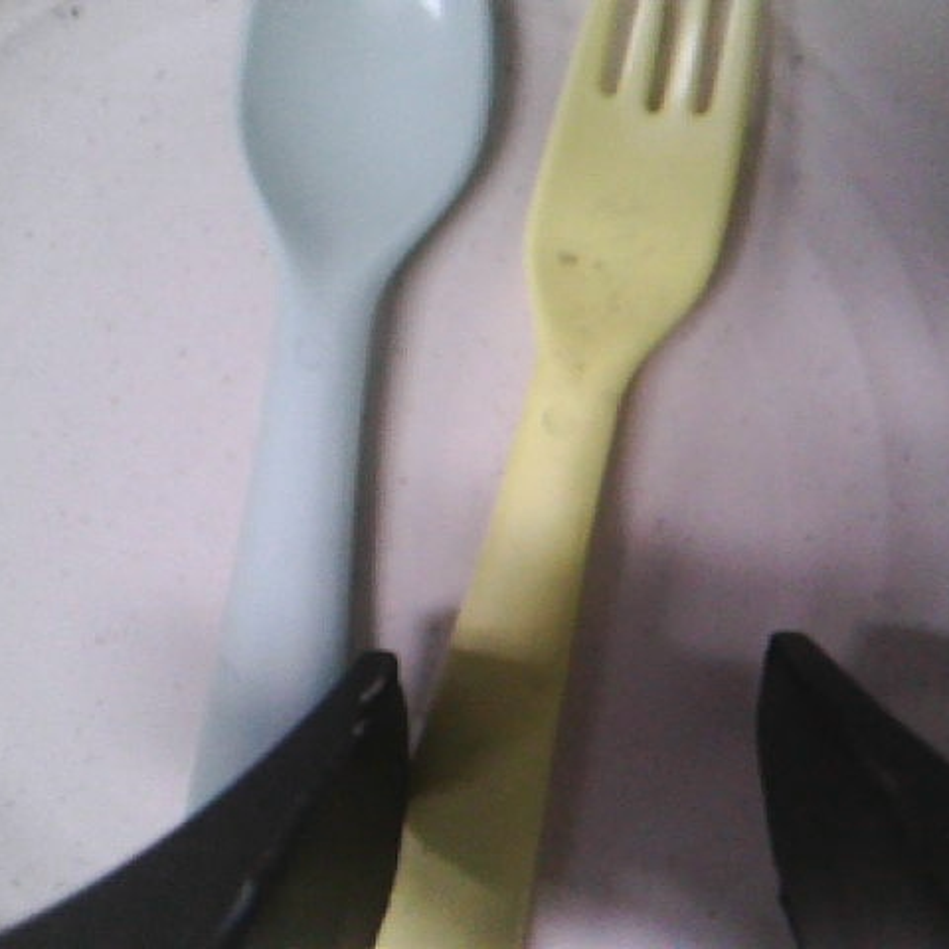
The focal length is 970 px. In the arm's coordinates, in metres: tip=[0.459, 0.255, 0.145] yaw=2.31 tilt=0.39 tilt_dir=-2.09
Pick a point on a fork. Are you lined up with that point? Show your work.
Fork: pixel (639, 167)
Going straight down, the gripper lands at: (613, 697)
Gap right in the image ≈ 0.005 m
Gap up in the image ≈ 0.067 m
Image right, in the arm's axes = (cos(yaw), sin(yaw)) = (cos(2.31), sin(2.31)) = (-0.674, 0.739)
Image up, in the arm's axes = (-sin(yaw), cos(yaw)) = (-0.739, -0.674)
Move = gap right * image right + gap up * image up = 0.005 * (-0.674, 0.739) + 0.067 * (-0.739, -0.674) = (-0.053, -0.041) m
Target = tip + move = (0.459, 0.255) + (-0.053, -0.041) = (0.406, 0.214) m
Length of the move = sqrt((-0.053)^2 + (-0.041)^2) = 0.067 m
Lined up (within 0.02 m)? 0.067 >= 0.02, so no
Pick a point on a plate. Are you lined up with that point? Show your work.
Plate: pixel (912, 445)
Going straight down, the gripper lands at: (613, 697)
Gap right in the image ≈ 0.039 m
Gap up in the image ≈ 0.032 m
Image right, in the arm's axes = (cos(yaw), sin(yaw)) = (cos(2.31), sin(2.31)) = (-0.674, 0.739)
Image up, in the arm's axes = (-sin(yaw), cos(yaw)) = (-0.739, -0.674)
Move = gap right * image right + gap up * image up = 0.039 * (-0.674, 0.739) + 0.032 * (-0.739, -0.674) = (-0.050, 0.007) m
Target = tip + move = (0.459, 0.255) + (-0.050, 0.007) = (0.409, 0.262) m
Length of the move = sqrt((-0.050)^2 + 0.007^2) = 0.050 m
Lined up (within 0.02 m)? 0.050 >= 0.02, so no
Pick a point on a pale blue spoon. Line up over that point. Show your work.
Pale blue spoon: pixel (368, 93)
Going straight down, the gripper lands at: (613, 697)
Gap right in the image ≈ -0.026 m
Gap up in the image ≈ 0.077 m
Image right, in the arm's axes = (cos(yaw), sin(yaw)) = (cos(2.31), sin(2.31)) = (-0.674, 0.739)
Image up, in the arm's axes = (-sin(yaw), cos(yaw)) = (-0.739, -0.674)
Move = gap right * image right + gap up * image up = -0.026 * (-0.674, 0.739) + 0.077 * (-0.739, -0.674) = (-0.039, -0.071) m
Target = tip + move = (0.459, 0.255) + (-0.039, -0.071) = (0.420, 0.184) m
Length of the move = sqrt((-0.039)^2 + (-0.071)^2) = 0.081 m
Lined up before moving (within 0.02 m)? 0.081 >= 0.02, so no
